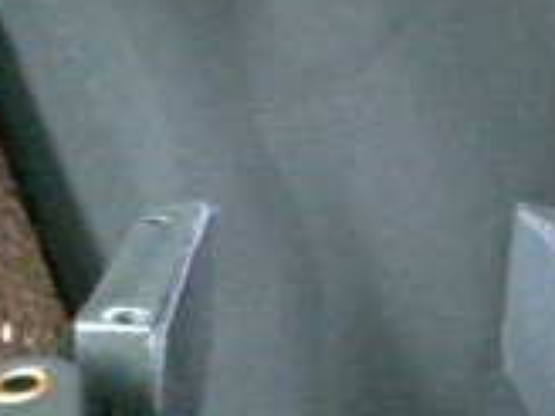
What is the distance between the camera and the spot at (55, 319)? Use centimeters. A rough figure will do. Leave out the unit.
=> 21
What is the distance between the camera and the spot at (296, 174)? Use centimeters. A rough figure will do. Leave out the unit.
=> 17
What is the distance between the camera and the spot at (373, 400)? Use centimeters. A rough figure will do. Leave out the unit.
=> 15
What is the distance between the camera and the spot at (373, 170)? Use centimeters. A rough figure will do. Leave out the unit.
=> 17
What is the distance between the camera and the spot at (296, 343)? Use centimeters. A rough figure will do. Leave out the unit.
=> 17
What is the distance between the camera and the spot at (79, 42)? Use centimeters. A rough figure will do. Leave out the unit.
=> 20
